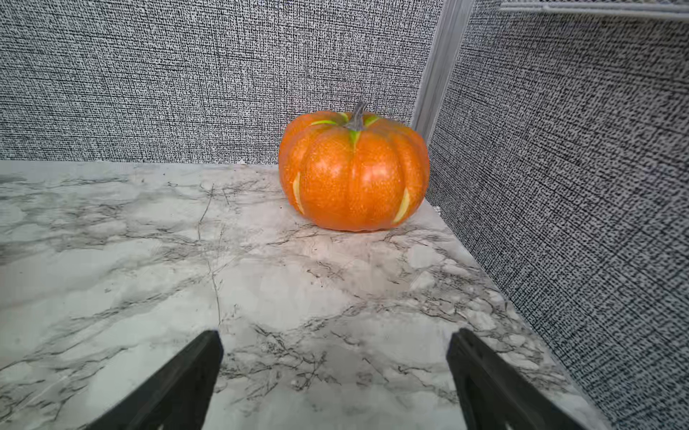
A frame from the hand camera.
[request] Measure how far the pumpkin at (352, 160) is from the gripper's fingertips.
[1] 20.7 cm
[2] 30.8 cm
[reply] 1
